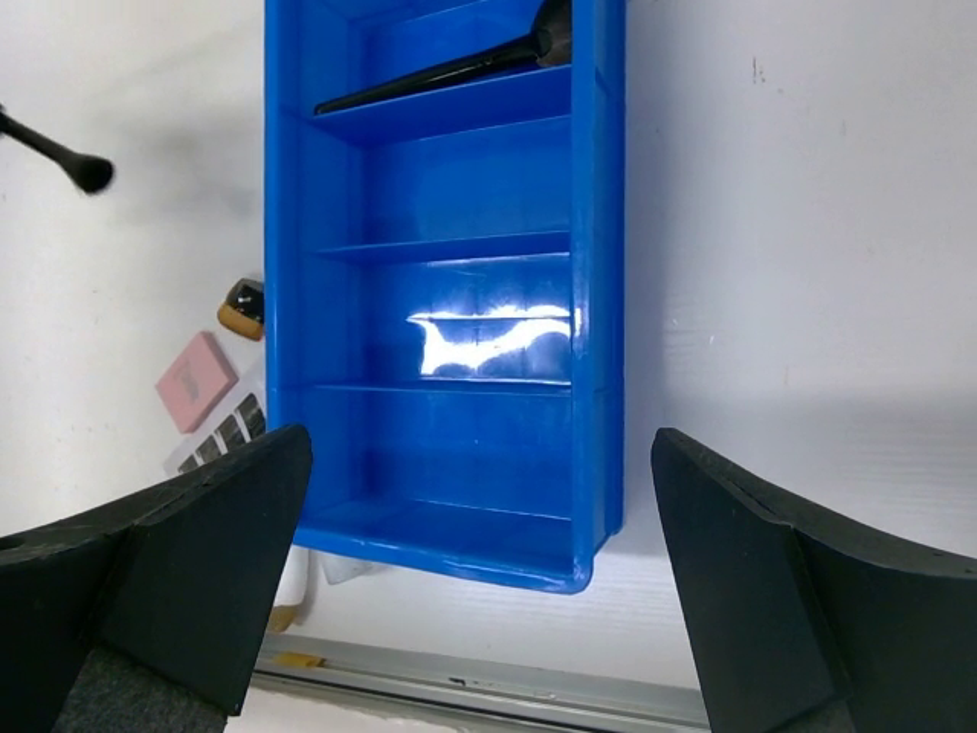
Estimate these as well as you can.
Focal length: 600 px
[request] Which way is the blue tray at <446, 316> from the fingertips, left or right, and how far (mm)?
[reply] 32mm to the left, roughly.
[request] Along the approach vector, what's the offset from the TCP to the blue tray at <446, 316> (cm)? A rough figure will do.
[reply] Roughly 19cm ahead of the tips.
